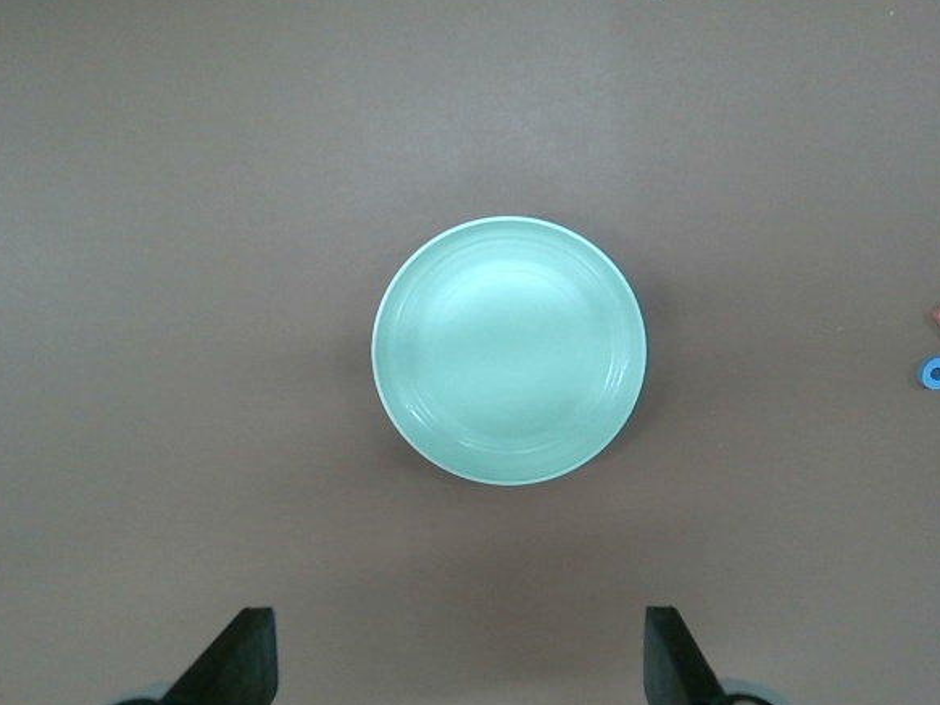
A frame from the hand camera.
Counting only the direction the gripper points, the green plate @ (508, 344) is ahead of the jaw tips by 31.1 cm.
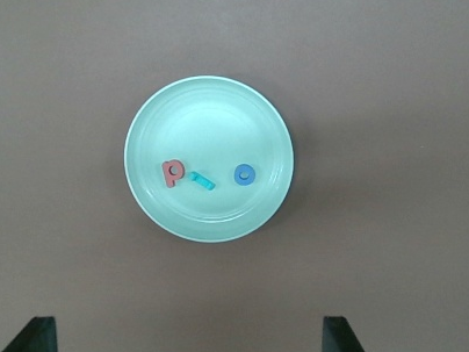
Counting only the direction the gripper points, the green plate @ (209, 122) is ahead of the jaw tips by 37.8 cm.
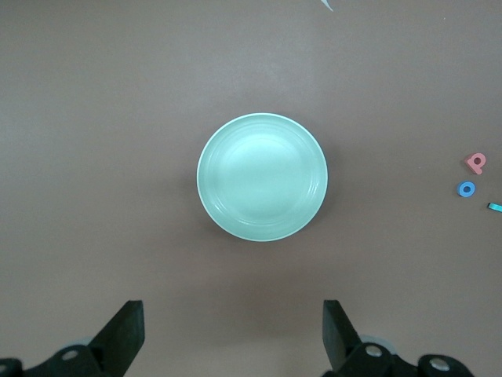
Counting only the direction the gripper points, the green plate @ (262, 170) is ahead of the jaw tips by 32.0 cm.
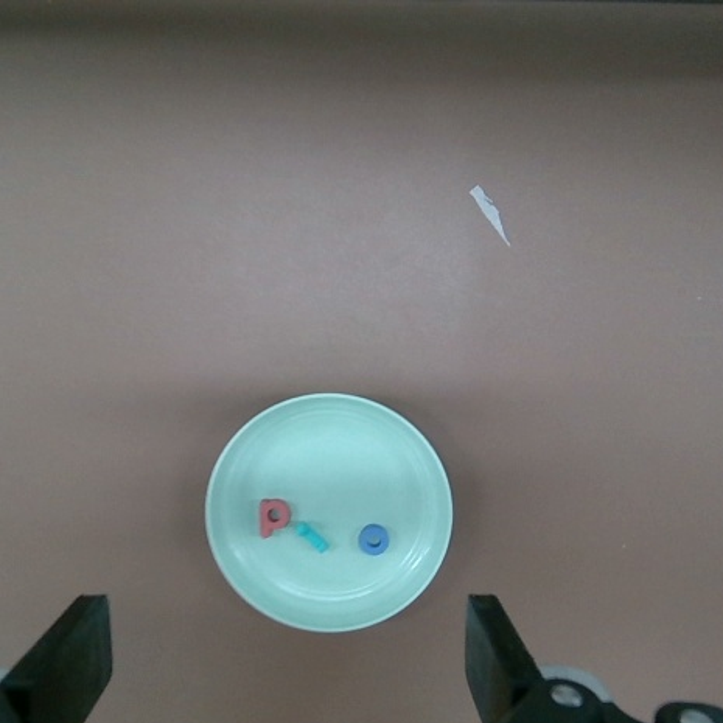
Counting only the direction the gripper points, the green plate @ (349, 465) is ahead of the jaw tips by 33.1 cm.
